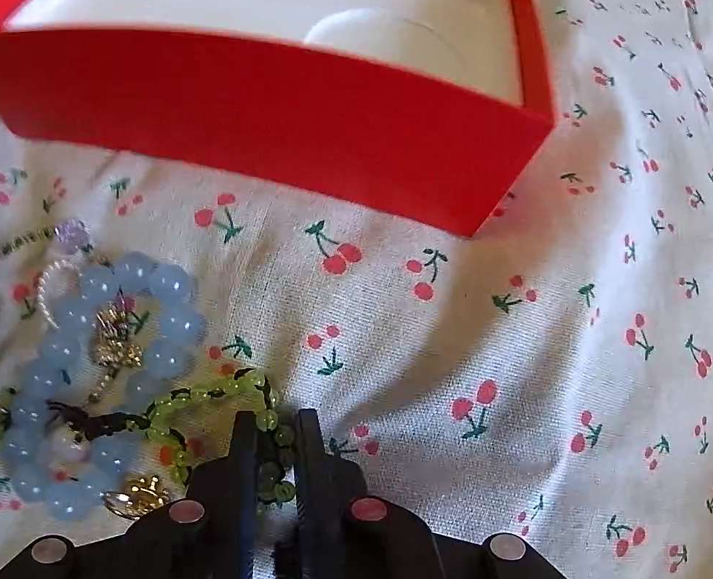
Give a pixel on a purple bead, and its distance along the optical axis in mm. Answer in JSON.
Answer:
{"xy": [72, 235], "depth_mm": 120}

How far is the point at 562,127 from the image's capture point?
0.530ft

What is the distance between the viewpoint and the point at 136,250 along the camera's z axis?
0.400 feet

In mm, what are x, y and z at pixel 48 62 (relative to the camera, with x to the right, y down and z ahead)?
(-85, -68, 95)

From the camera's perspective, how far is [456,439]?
0.371 feet

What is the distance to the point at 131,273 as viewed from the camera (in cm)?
12.0

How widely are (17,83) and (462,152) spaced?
0.137 metres

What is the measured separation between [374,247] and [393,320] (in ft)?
0.075

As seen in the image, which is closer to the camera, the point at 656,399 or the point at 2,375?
the point at 2,375

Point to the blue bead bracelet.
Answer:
(73, 323)

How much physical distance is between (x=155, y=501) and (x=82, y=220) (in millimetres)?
90

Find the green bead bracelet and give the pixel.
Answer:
[202, 394]

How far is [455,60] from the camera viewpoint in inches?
4.90

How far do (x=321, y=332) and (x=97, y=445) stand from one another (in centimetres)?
7.2

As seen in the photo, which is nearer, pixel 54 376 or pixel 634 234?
pixel 54 376

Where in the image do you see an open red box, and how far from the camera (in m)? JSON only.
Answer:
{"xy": [262, 118], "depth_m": 0.110}

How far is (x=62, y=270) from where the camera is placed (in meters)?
0.117

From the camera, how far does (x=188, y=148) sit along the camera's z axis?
0.126 m

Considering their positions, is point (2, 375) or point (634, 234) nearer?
point (2, 375)

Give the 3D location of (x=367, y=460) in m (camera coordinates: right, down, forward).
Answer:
(0.004, 0.044, 0.110)

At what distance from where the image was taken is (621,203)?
0.146 metres
